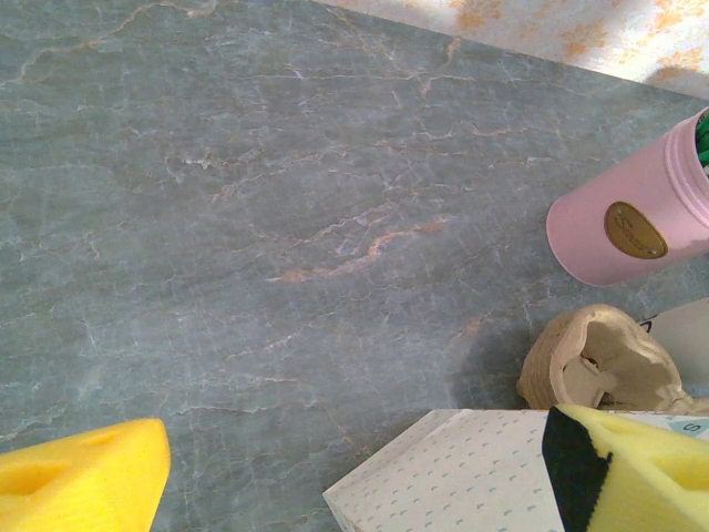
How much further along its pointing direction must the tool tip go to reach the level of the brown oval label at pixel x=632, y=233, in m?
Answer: ~0.272 meters
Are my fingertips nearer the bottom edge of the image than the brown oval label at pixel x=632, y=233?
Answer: yes
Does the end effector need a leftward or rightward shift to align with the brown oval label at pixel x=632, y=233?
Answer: right
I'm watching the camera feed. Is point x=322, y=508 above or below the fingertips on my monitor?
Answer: below
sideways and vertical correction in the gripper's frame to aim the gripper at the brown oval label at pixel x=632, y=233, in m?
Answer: right 0.231 meters / down 0.060 meters
